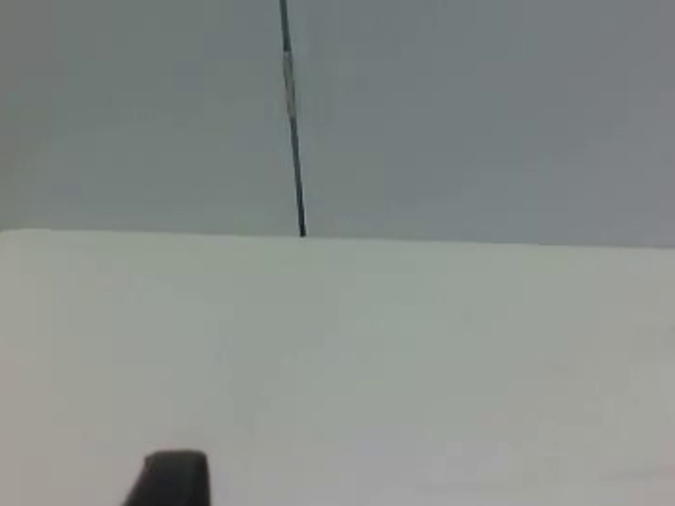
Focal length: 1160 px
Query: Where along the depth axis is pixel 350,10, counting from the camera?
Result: 22.8 inches
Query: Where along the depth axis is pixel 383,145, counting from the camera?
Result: 25.8 inches
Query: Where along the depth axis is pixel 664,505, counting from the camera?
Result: 23.6 inches
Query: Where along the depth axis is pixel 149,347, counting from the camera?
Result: 26.4 inches
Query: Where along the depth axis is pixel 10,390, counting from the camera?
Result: 25.7 inches
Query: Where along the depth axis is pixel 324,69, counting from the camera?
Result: 24.1 inches
